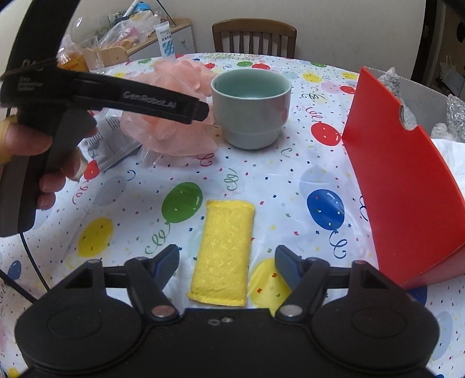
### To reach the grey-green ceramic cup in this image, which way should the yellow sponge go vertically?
up

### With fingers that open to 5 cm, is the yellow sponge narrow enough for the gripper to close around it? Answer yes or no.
yes

